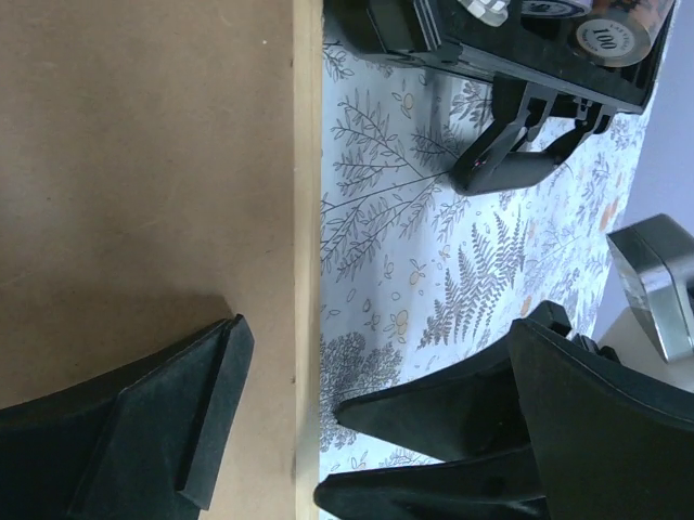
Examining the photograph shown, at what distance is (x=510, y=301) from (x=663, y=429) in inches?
13.44

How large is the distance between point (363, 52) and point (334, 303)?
0.110 metres

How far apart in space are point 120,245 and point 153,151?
26 mm

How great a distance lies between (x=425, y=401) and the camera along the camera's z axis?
223 millimetres

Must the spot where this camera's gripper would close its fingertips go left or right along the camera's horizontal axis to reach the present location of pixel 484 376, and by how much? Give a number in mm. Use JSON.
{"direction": "right", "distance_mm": 54}

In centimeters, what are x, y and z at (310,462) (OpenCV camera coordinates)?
(-1.6, 9.3, 21.4)

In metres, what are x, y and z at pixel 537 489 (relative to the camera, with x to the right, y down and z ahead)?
(0.065, 0.078, 0.152)

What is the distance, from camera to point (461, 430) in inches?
8.97

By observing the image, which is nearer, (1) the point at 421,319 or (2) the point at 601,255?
(1) the point at 421,319

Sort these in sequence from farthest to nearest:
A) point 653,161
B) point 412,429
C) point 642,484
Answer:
point 653,161 > point 412,429 > point 642,484

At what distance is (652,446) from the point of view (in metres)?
0.067

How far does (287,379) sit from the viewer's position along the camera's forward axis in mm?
177

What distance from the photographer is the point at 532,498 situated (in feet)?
0.502

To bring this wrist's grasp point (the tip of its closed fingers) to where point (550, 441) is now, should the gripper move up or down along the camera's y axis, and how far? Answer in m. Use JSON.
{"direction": "down", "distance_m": 0.024}

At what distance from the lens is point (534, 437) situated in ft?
0.396

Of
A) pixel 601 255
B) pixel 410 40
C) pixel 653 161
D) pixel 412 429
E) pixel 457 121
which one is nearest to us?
pixel 410 40

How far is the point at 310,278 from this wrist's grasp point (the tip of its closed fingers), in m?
0.040

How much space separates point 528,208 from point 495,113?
17.7cm

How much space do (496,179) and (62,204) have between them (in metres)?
0.215

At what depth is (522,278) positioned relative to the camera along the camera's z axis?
400 millimetres

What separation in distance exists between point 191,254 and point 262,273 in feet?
0.084

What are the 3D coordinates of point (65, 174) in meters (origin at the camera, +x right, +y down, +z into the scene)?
(-0.064, -0.019, 0.111)

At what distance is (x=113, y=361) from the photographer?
0.135m

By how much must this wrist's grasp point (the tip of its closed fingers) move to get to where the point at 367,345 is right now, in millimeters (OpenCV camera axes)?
(2, 25, 98)

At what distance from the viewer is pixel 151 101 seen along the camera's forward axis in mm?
118

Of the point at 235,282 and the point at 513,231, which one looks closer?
the point at 235,282

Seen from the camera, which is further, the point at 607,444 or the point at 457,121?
the point at 457,121
